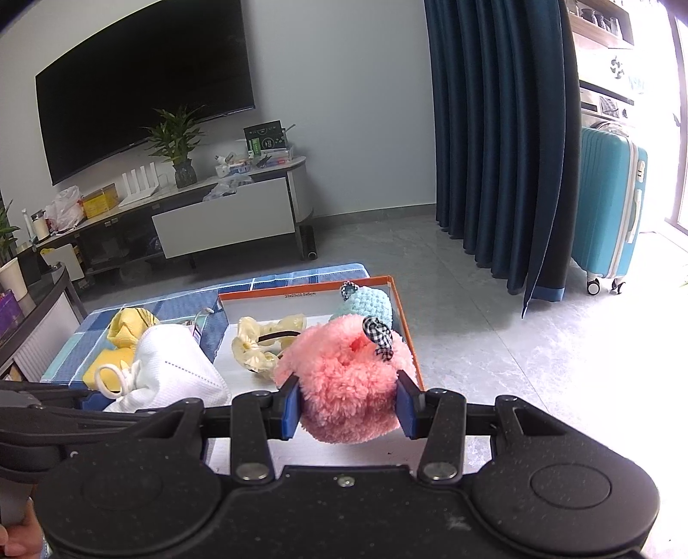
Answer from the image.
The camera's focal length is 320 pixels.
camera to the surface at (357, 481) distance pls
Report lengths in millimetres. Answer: 54
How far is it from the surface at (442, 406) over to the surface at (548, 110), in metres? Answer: 0.920
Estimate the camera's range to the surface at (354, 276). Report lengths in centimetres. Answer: 51.2
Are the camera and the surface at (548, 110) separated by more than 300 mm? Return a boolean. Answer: True
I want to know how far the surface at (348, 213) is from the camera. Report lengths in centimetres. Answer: 174.8
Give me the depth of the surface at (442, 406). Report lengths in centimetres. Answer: 8.5
